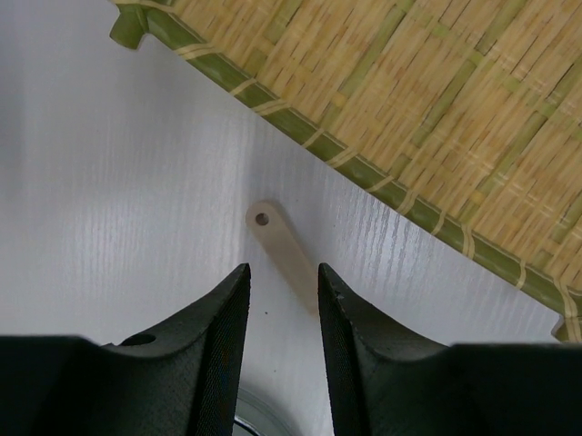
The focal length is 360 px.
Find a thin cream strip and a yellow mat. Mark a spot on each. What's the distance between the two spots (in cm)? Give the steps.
Thin cream strip: pixel (273, 232), depth ≈ 15.9 cm
Yellow mat: pixel (418, 109), depth ≈ 13.9 cm
Offset across the image ≈ 7.6 cm
Depth offset = 15.9 − 13.9 = 2.0 cm
Straight-line distance = √(offset across the image² + depth offset²) = √(7.6² + 2.0²) = 7.9 cm
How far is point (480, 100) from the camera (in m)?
0.137
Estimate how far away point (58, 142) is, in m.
0.155
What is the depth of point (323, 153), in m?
0.139
